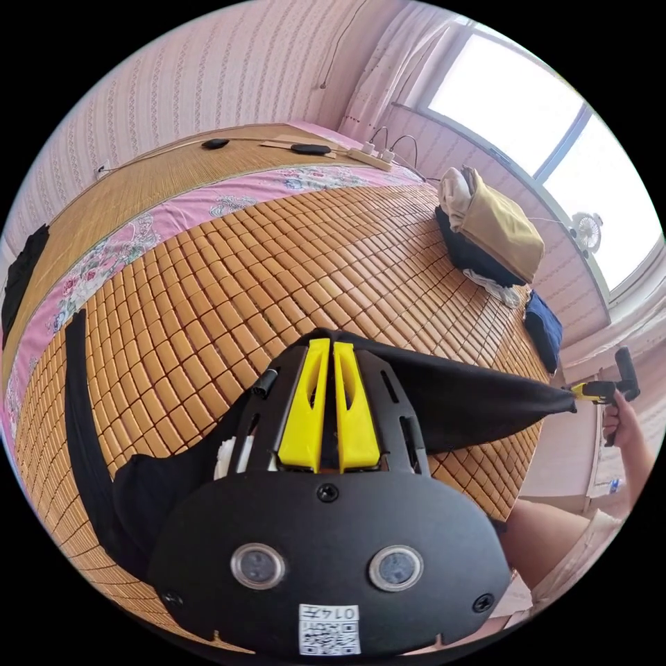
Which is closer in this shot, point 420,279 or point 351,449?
point 351,449

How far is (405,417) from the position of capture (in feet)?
0.241

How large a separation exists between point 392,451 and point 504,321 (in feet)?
1.682

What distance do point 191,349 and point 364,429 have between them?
0.701 feet

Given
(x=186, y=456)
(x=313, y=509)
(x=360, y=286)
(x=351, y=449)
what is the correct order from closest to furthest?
(x=313, y=509)
(x=351, y=449)
(x=186, y=456)
(x=360, y=286)

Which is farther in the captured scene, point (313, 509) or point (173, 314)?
point (173, 314)

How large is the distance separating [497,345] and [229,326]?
48.3 cm

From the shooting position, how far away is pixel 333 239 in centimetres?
31.5

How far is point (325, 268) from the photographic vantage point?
0.284 metres

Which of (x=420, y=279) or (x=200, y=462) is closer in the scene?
(x=200, y=462)

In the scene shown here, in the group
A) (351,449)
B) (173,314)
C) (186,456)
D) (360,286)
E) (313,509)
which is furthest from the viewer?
(360,286)

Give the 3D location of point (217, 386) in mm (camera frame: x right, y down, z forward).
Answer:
(-125, 49, 183)

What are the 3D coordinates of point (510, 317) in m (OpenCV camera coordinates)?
(0.463, -0.061, 0.392)

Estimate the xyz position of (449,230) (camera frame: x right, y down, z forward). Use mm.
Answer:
(293, -279, 402)

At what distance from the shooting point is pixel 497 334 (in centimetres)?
34.4

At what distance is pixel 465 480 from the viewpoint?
0.204m

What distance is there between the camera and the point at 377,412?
0.075 meters

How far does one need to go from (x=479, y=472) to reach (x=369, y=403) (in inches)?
12.01

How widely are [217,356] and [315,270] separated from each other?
17.7 cm

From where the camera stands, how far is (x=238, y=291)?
23.1cm

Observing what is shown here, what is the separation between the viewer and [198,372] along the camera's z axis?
0.599 feet

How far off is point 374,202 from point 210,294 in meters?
0.433

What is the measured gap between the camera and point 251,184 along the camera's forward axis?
0.339 metres
